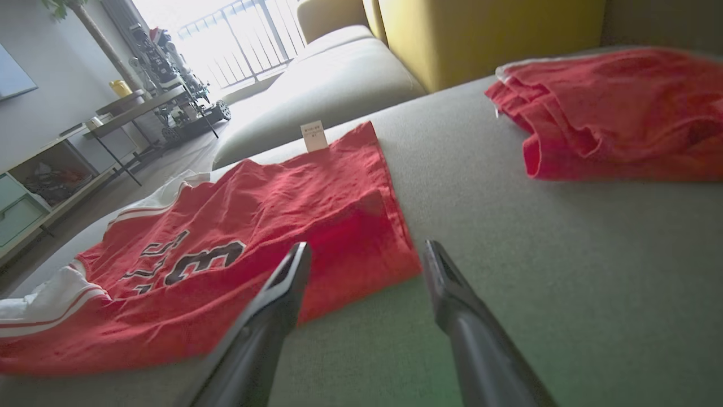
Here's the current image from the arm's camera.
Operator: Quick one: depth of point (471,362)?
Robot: 6.6cm.
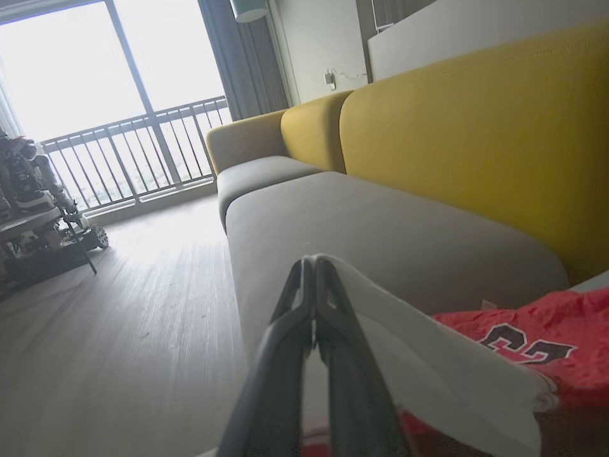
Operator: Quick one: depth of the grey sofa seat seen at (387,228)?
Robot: 67.8cm.
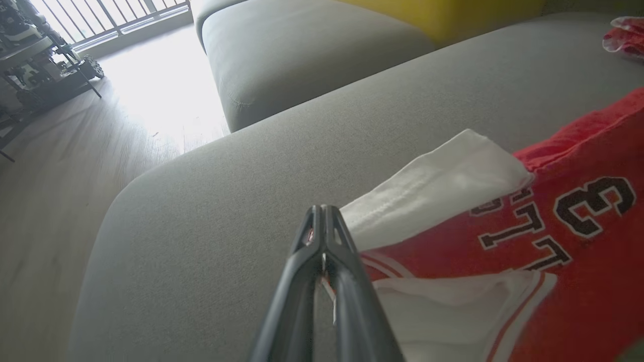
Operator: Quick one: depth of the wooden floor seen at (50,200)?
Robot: 106.2cm.
